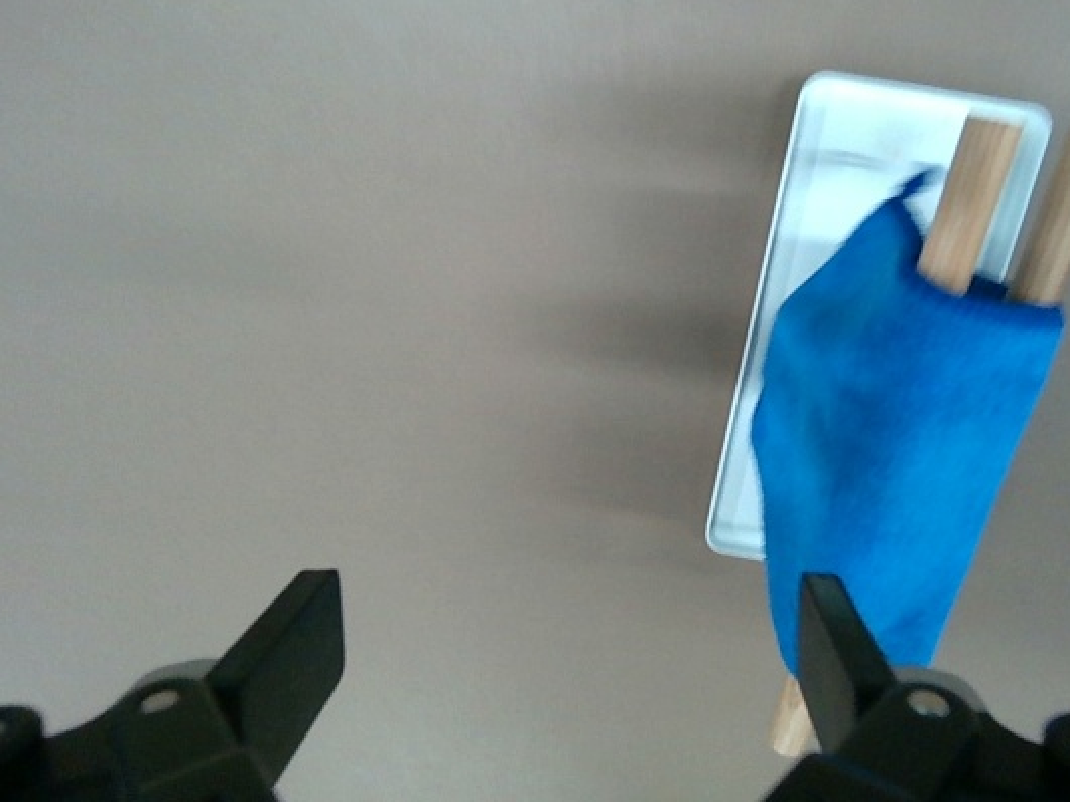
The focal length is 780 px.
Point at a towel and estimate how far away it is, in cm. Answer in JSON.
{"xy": [901, 387], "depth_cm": 23.8}
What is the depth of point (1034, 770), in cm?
9.8
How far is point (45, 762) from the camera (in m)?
0.100
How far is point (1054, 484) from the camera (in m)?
0.390
